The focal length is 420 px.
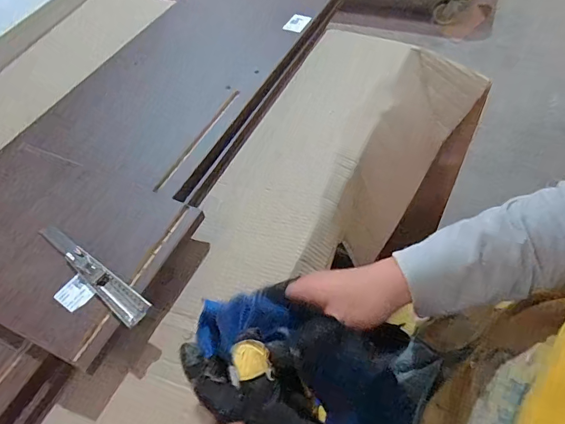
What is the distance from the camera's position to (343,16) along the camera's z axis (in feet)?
6.724

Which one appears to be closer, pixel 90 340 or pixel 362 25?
pixel 90 340

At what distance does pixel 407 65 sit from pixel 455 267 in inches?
22.79

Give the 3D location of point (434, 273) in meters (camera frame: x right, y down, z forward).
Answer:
(0.130, 0.052, 0.354)

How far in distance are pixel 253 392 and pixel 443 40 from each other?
7.382 ft

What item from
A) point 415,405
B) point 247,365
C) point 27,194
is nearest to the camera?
point 247,365

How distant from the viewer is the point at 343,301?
34.6 cm

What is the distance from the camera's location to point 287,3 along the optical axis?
1244 mm

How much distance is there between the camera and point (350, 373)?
0.432 meters

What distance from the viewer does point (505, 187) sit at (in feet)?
5.156

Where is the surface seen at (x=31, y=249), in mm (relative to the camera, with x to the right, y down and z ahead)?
(-323, 48, 546)

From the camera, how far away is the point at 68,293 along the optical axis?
1.665ft

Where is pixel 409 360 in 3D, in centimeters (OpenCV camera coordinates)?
(13.4, 15.5, 43.6)

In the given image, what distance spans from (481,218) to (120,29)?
1.030m

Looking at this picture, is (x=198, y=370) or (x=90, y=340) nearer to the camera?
(x=198, y=370)

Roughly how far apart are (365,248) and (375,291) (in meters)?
0.371

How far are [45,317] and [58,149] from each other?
0.910 feet

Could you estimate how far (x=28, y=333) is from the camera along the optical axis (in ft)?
1.593

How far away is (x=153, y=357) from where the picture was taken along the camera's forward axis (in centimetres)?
49.7

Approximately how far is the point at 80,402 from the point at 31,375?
61 millimetres

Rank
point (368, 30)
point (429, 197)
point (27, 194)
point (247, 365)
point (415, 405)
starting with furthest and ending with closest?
point (368, 30) → point (429, 197) → point (27, 194) → point (415, 405) → point (247, 365)

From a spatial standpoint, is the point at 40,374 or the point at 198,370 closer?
the point at 198,370

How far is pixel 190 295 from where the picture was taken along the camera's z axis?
1.771 ft
